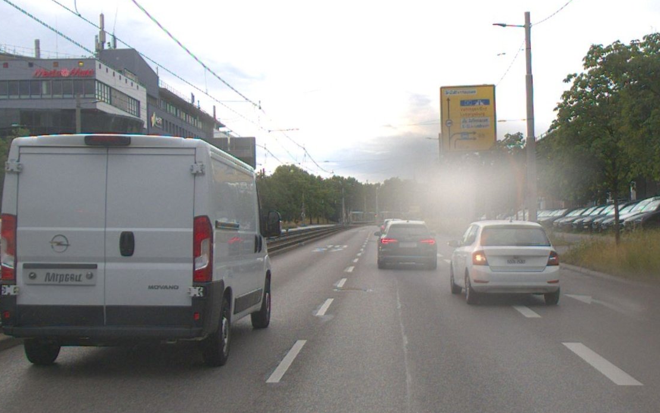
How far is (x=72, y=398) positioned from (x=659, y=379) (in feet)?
17.5

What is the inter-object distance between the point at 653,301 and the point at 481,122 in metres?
39.7

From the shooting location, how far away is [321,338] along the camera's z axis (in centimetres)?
1185

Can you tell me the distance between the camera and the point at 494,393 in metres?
8.26

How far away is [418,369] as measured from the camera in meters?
9.74

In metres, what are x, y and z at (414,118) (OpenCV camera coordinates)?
(5.01, -4.92, 56.69)

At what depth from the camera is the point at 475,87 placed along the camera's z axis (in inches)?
2216

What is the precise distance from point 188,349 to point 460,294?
1090 centimetres

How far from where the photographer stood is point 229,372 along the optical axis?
8.50 meters

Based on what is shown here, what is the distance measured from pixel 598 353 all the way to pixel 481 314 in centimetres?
495

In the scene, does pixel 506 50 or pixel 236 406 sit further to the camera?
pixel 506 50

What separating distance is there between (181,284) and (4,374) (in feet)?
7.59

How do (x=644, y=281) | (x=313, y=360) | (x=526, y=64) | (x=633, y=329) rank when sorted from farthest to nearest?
(x=526, y=64) > (x=644, y=281) > (x=633, y=329) > (x=313, y=360)

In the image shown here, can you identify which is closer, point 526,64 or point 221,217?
point 221,217

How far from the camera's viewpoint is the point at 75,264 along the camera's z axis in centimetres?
855

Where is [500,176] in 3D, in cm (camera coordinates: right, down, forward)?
(936, -158, 5239)

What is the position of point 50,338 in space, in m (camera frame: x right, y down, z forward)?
(-2.42, 1.09, 8.53)

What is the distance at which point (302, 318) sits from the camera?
14.4m

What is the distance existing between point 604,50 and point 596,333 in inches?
388

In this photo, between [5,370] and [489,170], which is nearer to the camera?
[5,370]

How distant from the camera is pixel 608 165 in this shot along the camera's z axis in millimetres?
30580

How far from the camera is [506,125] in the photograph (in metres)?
56.0

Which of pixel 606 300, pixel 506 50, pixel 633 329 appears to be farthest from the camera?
pixel 506 50
